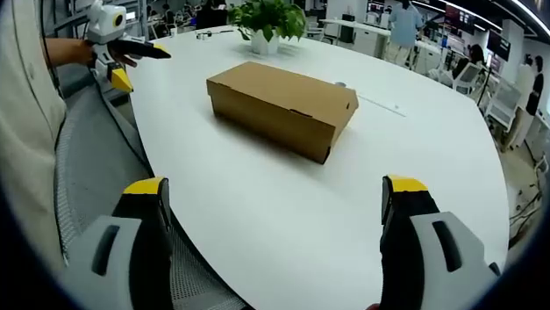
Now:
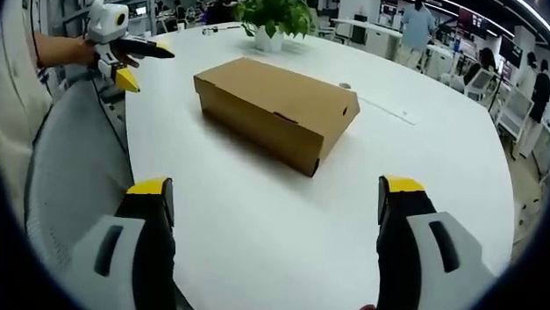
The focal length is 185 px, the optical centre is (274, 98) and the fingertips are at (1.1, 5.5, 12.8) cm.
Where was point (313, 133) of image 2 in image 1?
[326, 124]
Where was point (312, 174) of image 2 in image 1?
[324, 161]
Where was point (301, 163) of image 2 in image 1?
[313, 152]
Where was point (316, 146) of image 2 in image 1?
[328, 136]
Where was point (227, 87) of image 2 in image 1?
[243, 89]
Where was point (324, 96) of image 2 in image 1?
[328, 93]
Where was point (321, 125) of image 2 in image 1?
[330, 117]
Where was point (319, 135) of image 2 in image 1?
[331, 126]
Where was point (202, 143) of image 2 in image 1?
[216, 141]
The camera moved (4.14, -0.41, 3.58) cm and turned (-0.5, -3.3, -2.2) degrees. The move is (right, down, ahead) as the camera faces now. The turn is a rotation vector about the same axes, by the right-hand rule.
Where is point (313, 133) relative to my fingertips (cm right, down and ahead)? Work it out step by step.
Same point in image 1: (326, 124)
Lens distortion: small
Without the rotation = (326, 124) rotated by (0.5, 3.3, 2.2) degrees = (337, 125)
Shift in x = 337 - 313 = 24 px
Pixels from centre = 337 - 274 = 63 px
Depth = (focal length * move right - pixels from centre * move ahead) / shift = (185 * 4.14 - 63 * 3.58) / 24 = (765.9 - 225.54) / 24 = 540.36 / 24 = 22.5 cm
Right of the camera = (x - centre x) * depth / focal length = (313 - 274) * 22.5 / 185 = 4.7 cm
Down from the camera = (y - centre y) * depth / focal length = (133 - 98) * 22.5 / 185 = 4.3 cm
Offset = (right, down, depth) - fingertips = (4.7, 4.3, 22.5) - (1.1, 5.5, 12.8) = (3.6, -1.2, 9.7) cm
Is that point where the fingertips would close? no
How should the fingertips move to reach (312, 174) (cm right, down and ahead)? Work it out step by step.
Same point in image 1: (324, 161)
Lens distortion: small
Without the rotation = (324, 161) rotated by (0.5, 3.3, 2.2) degrees = (333, 162)
Shift in x = 333 - 312 = 21 px
Pixels from centre = 333 - 274 = 59 px
Depth = (focal length * move right - pixels from centre * move ahead) / shift = (185 * 4.14 - 59 * 3.58) / 21 = (765.9 - 211.22) / 21 = 554.68 / 21 = 26.4 cm
Right of the camera ~ 5.8 cm
Down from the camera ~ 11.6 cm
Offset = (right, down, depth) - fingertips = (5.8, 11.6, 26.4) - (1.1, 5.5, 12.8) = (4.7, 6.1, 13.6) cm
Is that point where the fingertips would close? no
